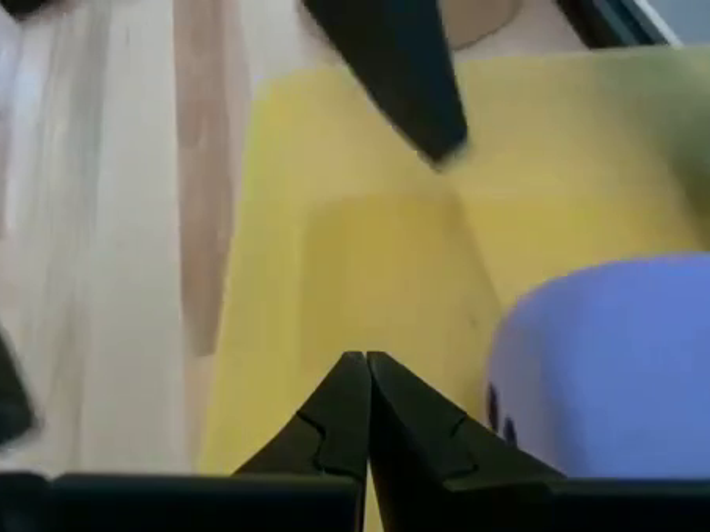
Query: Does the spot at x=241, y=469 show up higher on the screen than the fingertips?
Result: No.
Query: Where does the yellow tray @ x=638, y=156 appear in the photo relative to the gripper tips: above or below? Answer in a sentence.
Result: In the photo, the yellow tray @ x=638, y=156 is above the gripper tips.
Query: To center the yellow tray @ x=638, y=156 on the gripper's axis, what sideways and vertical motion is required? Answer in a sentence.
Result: Move the gripper 13 centimetres right and 3 centimetres up.
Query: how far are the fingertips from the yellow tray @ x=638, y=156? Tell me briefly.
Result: Around 20 centimetres to the yellow tray.
